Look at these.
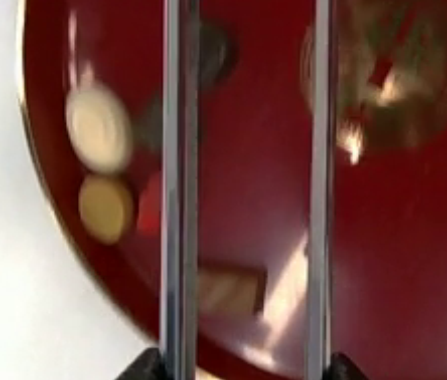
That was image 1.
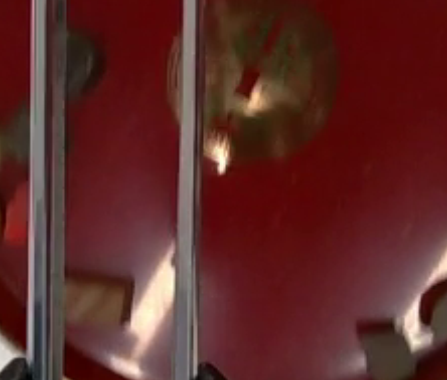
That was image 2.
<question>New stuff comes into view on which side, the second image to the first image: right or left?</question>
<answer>left</answer>
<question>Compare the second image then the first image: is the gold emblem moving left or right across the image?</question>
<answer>right</answer>
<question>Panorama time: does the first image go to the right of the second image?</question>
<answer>no</answer>
